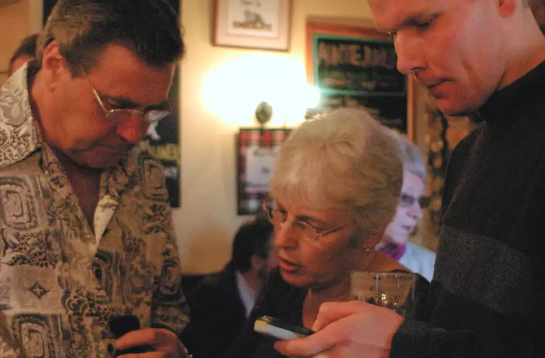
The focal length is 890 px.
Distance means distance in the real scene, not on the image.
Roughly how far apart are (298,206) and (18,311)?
0.65 m

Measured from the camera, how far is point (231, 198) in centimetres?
574

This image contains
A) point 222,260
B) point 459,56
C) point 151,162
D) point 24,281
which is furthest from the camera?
point 222,260

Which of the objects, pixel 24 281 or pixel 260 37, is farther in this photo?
pixel 260 37

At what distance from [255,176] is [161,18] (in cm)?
376

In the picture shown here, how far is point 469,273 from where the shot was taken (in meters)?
1.29

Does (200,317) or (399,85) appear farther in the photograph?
(399,85)

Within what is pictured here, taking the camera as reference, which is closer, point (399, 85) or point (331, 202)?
point (331, 202)

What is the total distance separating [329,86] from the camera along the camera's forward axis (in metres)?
6.16

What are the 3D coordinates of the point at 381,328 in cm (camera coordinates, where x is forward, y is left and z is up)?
(123, -15, -21)

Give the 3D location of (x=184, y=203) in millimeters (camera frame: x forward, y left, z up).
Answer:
(5568, 547, -153)

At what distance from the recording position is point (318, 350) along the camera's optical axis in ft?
4.07

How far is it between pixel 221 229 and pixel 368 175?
3760 millimetres

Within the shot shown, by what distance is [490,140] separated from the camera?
135 centimetres

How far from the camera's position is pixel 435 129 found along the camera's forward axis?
634 cm

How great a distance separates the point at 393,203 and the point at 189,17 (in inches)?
148

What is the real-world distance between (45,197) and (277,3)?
161 inches

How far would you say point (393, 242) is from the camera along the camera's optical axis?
10.7ft

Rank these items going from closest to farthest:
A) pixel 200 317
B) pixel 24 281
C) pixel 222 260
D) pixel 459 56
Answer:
pixel 459 56, pixel 24 281, pixel 200 317, pixel 222 260

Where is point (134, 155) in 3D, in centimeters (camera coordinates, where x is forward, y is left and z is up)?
(225, 35, 6)

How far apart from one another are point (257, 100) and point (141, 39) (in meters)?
3.88

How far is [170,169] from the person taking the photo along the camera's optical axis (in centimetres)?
550

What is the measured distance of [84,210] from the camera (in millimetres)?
2109
